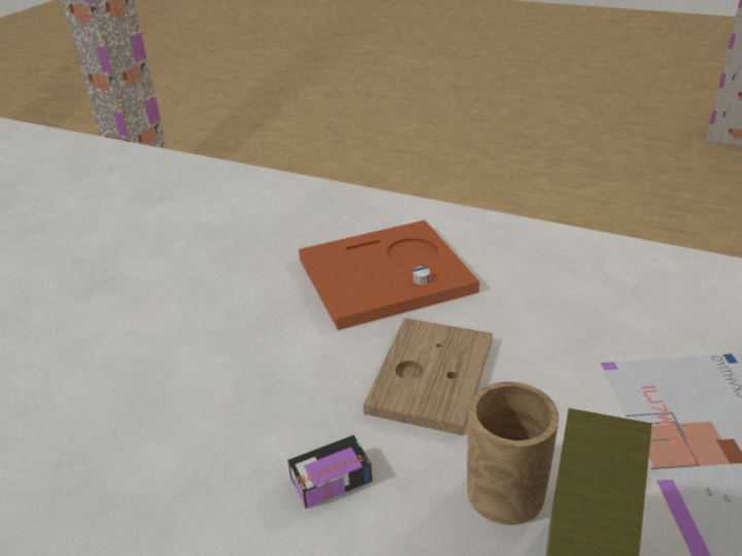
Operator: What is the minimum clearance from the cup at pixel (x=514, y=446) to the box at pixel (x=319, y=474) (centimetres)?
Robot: 6.9
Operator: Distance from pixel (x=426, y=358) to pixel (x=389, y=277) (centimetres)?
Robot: 12.4
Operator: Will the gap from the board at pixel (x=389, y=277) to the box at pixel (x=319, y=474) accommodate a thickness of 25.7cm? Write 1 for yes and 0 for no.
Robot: 0
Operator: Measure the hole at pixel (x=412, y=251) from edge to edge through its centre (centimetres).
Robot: 5.5
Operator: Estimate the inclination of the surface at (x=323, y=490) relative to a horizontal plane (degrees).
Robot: 90
